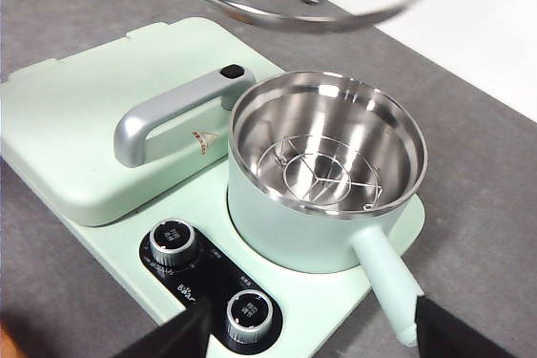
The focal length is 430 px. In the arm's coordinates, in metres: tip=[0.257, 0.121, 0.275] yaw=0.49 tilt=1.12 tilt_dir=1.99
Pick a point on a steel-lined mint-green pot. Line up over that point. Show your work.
Steel-lined mint-green pot: at (327, 155)
Where the gripper would land: below the picture
Error right in the picture ~ 0.035 m
Error up in the picture ~ 0.242 m
Picture right, in the arm's axes = (cos(yaw), sin(yaw)) = (cos(0.49), sin(0.49)) = (0.882, 0.471)
Picture up, in the arm's axes = (-sin(yaw), cos(yaw)) = (-0.471, 0.882)
Move = error right * picture right + error up * picture up = 0.035 * (0.882, 0.471) + 0.242 * (-0.471, 0.882) = (-0.083, 0.230) m
New position = tip + move = (0.257, 0.121) + (-0.083, 0.230) = (0.174, 0.351) m
Distance to move = sqrt((-0.083)**2 + 0.230**2) = 0.245 m
Lined up before the move (within 0.02 m)? 0.245 >= 0.02, so no
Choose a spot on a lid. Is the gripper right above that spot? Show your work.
Lid: at (64, 105)
Where the gripper would land: below the picture
Error right in the picture ~ -0.198 m
Error up in the picture ~ 0.260 m
Picture right, in the arm's axes = (cos(yaw), sin(yaw)) = (cos(0.49), sin(0.49)) = (0.882, 0.471)
Picture up, in the arm's axes = (-sin(yaw), cos(yaw)) = (-0.471, 0.882)
Move = error right * picture right + error up * picture up = -0.198 * (0.882, 0.471) + 0.260 * (-0.471, 0.882) = (-0.297, 0.136) m
New position = tip + move = (0.257, 0.121) + (-0.297, 0.136) = (-0.040, 0.257) m
Distance to move = sqrt((-0.297)**2 + 0.136**2) = 0.327 m
Lined up (within 0.02 m)? 0.327 >= 0.02, so no
